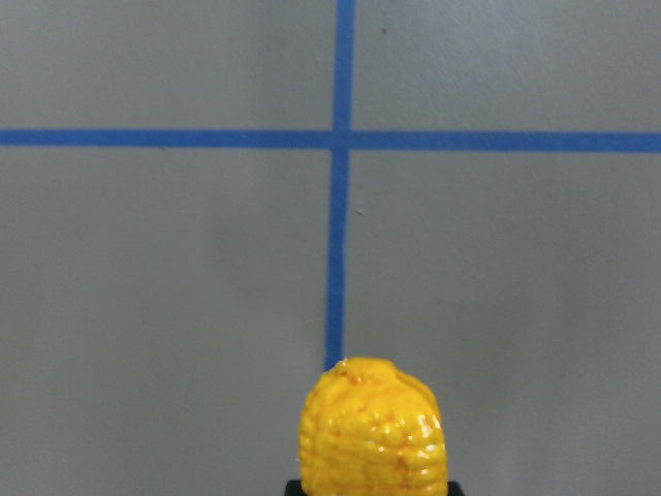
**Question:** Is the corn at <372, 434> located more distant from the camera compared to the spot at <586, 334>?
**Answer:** no

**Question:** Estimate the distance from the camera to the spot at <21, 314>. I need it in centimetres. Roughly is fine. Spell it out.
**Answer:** twenty-nine centimetres

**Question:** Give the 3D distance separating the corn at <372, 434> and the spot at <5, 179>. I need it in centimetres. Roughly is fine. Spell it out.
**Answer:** twenty-seven centimetres

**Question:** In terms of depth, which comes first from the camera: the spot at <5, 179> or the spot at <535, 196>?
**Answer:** the spot at <535, 196>

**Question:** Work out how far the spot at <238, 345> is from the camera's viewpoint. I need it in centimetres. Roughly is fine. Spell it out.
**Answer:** twenty-seven centimetres

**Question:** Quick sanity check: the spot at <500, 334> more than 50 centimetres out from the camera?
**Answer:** no

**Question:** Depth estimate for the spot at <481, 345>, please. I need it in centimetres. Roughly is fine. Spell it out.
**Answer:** twenty-five centimetres

